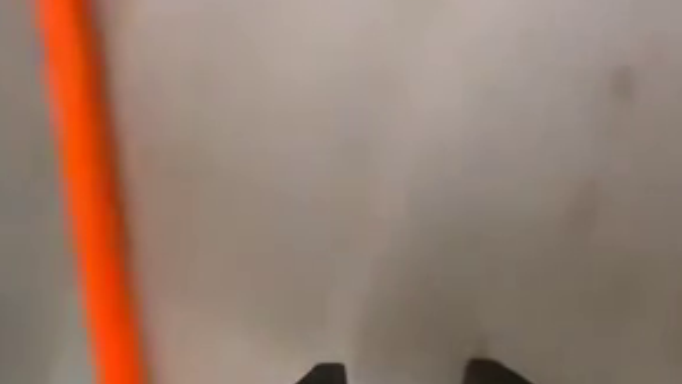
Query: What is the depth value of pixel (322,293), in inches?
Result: 4.5
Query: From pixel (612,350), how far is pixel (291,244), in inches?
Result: 1.9
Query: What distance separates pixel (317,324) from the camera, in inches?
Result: 4.5
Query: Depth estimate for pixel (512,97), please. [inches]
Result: 4.0
